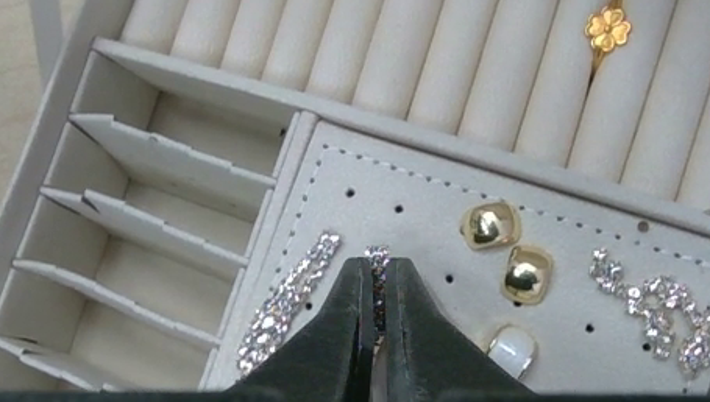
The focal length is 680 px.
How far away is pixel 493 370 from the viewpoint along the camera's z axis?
8.4 cm

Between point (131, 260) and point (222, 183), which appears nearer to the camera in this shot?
point (222, 183)

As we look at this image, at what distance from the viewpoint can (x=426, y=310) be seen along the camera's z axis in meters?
0.109

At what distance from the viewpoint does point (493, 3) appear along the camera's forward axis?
0.554 ft

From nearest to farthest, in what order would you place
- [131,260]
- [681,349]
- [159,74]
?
[681,349], [159,74], [131,260]

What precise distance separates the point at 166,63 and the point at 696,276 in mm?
136

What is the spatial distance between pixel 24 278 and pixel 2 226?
16 millimetres

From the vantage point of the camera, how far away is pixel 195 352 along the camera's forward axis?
7.83 inches

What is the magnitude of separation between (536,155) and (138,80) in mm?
115

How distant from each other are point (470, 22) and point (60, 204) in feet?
0.385

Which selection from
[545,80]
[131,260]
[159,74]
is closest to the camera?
[545,80]

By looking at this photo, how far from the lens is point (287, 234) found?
16.2 cm

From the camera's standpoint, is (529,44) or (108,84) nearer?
(529,44)

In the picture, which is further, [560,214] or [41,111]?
[41,111]

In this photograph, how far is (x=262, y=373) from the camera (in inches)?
3.33

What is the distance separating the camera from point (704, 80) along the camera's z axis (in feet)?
0.504

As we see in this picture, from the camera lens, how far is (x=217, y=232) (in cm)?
20.3

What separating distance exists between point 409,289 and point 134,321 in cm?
11.4

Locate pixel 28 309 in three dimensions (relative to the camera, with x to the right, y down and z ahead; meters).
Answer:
(-0.087, 0.029, 0.184)

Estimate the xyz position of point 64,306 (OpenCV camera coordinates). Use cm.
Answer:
(-8.2, 3.0, 19.6)

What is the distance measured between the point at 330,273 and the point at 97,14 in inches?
3.63

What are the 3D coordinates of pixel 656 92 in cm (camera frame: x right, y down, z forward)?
(7.1, -2.6, 15.6)

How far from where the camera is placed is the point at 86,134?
0.187m
